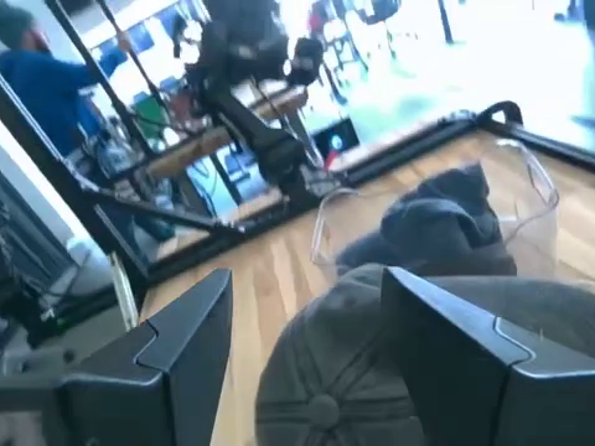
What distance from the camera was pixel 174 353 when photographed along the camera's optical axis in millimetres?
62

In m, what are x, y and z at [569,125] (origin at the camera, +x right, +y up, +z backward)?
(1.517, 0.544, -2.302)

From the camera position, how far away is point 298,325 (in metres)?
0.26

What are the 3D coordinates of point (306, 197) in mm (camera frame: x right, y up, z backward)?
(17, 50, -793)

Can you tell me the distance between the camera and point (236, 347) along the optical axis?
543 mm

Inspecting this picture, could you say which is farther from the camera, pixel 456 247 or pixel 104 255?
pixel 104 255

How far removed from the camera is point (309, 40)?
1.725 ft

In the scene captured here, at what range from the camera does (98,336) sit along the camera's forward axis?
0.73 meters

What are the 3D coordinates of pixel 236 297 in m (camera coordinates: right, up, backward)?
(-0.100, -0.121, -0.645)

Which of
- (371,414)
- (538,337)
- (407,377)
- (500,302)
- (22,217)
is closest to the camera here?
(538,337)

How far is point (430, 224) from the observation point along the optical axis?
421 mm

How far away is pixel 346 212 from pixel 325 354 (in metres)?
0.51

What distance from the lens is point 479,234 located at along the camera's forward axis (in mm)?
402

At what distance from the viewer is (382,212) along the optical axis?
2.244ft

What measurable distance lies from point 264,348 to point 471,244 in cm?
28.2

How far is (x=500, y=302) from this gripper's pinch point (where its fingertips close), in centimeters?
22.9

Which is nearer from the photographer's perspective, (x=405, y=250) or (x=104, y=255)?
(x=405, y=250)

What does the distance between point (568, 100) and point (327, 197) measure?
247.1 cm

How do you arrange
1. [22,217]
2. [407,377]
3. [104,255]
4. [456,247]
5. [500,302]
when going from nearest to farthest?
1. [407,377]
2. [500,302]
3. [456,247]
4. [104,255]
5. [22,217]

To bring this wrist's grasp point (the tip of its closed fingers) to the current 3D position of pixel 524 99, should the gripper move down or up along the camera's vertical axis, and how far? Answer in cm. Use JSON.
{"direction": "up", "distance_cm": 85.7}

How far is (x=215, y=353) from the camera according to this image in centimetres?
8.4

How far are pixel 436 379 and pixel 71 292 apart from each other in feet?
3.08

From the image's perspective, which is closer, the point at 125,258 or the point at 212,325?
the point at 212,325

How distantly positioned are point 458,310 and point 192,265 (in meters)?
0.77

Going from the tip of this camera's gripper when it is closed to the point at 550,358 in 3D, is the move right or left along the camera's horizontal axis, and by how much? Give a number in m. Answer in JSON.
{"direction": "right", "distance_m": 0.033}

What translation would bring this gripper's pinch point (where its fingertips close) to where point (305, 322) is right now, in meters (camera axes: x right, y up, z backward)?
(0.000, -0.045, -0.149)

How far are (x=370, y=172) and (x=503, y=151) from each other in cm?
23.7
